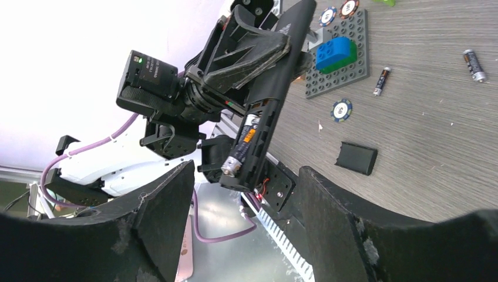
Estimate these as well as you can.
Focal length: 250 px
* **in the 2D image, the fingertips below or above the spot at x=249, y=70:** below
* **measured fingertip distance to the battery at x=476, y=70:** 30.0 cm
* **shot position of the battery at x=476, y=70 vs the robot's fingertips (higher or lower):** higher
